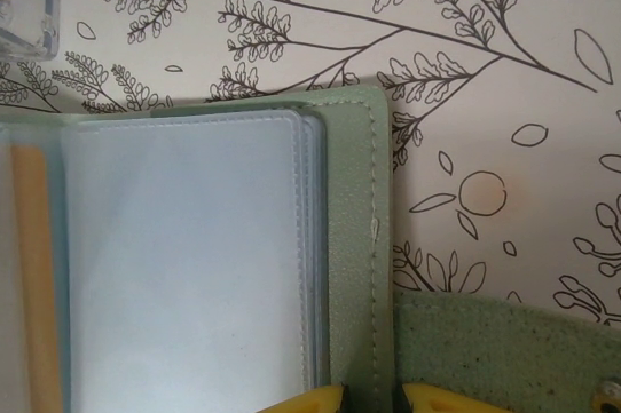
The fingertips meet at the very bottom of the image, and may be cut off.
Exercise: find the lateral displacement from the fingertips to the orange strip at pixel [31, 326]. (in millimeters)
left 85mm

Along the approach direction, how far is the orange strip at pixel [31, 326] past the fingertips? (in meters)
0.021m

